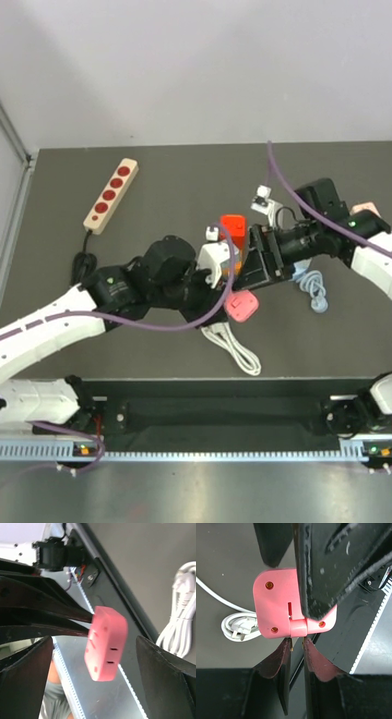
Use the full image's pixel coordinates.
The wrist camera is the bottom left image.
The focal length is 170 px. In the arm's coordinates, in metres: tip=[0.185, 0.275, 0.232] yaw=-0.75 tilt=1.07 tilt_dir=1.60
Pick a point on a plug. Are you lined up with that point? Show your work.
Plug: pixel (105, 642)
Going straight down, the gripper lands at: (101, 637)
Gap right in the picture: about 0.009 m
Gap up in the picture: about -0.002 m
Picture right, in the arm's axes = (cos(yaw), sin(yaw)) = (cos(-0.75), sin(-0.75)) = (0.732, -0.682)
Picture up, in the arm's axes = (-sin(yaw), cos(yaw)) = (0.682, 0.732)
Move = gap right * picture right + gap up * picture up = 0.009 * (0.732, -0.682) + (-0.002) * (0.682, 0.732) = (0.005, -0.008) m
New position = tip + move = (0.185, 0.275) + (0.005, -0.008) = (0.190, 0.267) m
Length of the move = sqrt(0.005^2 + (-0.008)^2) = 0.009 m
Lined up (within 0.02 m)? 0.009 < 0.02, so yes
